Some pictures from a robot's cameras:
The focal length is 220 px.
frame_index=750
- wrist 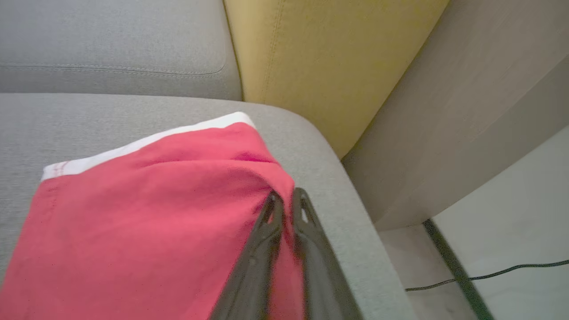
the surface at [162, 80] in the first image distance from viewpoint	37.2 centimetres.
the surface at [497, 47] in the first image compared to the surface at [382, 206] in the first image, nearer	The surface at [497, 47] in the first image.
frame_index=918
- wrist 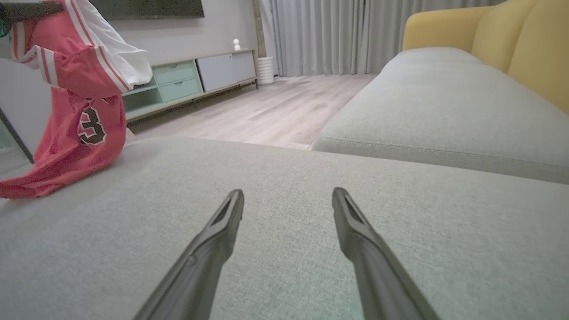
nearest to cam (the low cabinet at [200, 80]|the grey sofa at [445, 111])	The grey sofa.
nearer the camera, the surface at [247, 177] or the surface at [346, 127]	The surface at [247, 177].
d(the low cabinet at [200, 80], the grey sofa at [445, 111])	229.4 centimetres.
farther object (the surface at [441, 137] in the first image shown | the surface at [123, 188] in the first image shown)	The surface at [441, 137] in the first image shown.
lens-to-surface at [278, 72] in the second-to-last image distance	38.5 centimetres.
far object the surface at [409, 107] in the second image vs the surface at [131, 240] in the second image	The surface at [409, 107] in the second image.
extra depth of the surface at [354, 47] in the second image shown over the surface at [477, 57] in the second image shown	158.5 centimetres.
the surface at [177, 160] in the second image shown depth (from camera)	36.6 centimetres.
